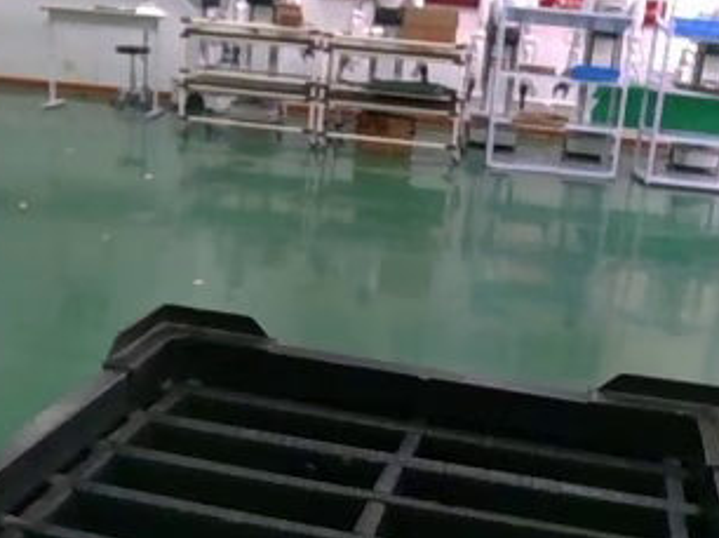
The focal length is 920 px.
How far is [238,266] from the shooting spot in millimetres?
3660

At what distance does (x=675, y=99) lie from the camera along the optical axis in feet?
18.275

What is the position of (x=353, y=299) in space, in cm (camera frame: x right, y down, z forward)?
(-2.0, 11.5, 340.5)

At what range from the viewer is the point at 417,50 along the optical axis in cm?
579.3

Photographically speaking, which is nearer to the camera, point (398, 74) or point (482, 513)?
point (482, 513)

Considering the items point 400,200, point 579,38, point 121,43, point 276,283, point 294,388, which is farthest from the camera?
point 121,43

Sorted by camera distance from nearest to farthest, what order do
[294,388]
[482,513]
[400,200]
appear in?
[482,513] → [294,388] → [400,200]

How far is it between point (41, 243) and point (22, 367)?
1.242 metres

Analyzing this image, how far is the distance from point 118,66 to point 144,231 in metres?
3.108

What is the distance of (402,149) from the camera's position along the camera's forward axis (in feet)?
20.710

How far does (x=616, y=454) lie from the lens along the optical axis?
0.495 metres

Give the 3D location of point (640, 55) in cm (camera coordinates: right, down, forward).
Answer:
(178.3, -135.5, 584.3)

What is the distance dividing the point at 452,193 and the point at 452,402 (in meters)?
4.794

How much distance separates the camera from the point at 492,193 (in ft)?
17.538

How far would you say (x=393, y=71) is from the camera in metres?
6.041

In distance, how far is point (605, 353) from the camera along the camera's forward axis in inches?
121.96

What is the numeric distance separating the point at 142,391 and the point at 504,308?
3.011 m

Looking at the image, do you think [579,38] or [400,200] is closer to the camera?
[400,200]

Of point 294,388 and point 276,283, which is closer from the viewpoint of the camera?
point 294,388

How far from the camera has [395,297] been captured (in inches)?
136.57

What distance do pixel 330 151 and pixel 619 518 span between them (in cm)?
577.1

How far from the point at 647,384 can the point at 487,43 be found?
575.8 cm

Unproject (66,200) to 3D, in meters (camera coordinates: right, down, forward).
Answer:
(-1.373, -0.317, 4.383)
